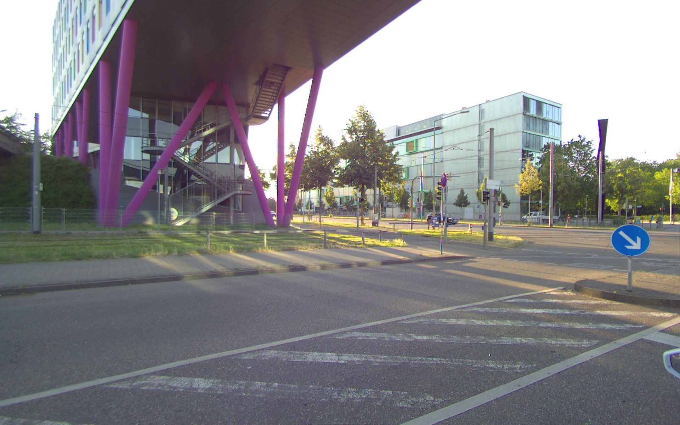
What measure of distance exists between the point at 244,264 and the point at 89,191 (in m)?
27.9

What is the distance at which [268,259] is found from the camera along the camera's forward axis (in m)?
10.8

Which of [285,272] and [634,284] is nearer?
[634,284]

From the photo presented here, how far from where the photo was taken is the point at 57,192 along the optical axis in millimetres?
28541

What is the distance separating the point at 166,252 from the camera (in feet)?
37.7

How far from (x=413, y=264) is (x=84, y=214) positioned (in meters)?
28.9

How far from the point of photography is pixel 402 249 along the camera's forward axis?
1459 centimetres

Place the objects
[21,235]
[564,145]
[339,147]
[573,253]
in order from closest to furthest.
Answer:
[573,253], [21,235], [339,147], [564,145]

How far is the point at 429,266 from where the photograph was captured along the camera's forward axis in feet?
35.1

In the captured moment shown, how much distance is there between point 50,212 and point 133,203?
6.85 m

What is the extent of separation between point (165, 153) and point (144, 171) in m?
7.44

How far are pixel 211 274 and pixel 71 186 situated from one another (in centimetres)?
2877

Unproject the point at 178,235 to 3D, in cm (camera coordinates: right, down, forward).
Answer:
(-923, 111, 1960)

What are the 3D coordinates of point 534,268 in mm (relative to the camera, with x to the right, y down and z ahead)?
(5613, 1522, 10220)

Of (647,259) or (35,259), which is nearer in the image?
(35,259)

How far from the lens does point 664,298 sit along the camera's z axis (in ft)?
20.3

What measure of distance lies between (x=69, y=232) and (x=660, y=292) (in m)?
24.2

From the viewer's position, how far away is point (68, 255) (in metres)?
10.1

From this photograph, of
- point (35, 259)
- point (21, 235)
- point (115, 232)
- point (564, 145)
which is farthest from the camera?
point (564, 145)

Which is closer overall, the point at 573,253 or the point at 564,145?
the point at 573,253

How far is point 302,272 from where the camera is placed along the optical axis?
951cm

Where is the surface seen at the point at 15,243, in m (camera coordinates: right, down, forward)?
(-13.44, 1.13, 14.31)

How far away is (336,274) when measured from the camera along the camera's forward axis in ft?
29.9
